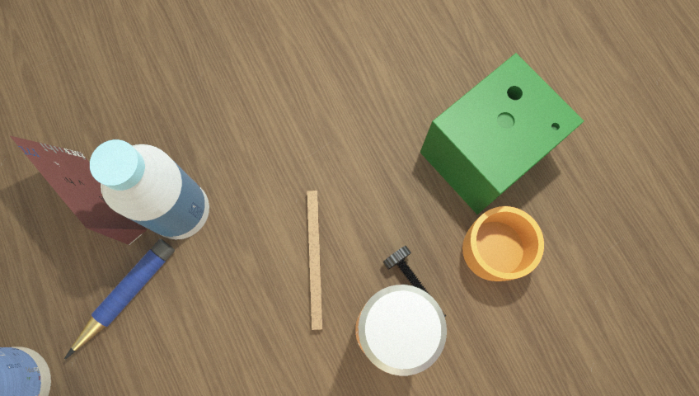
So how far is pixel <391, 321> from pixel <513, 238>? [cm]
18.4
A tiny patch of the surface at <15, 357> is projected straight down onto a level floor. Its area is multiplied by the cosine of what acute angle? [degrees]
90
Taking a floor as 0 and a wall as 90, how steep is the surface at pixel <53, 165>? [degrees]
76
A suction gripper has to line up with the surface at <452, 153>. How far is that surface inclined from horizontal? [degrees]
90
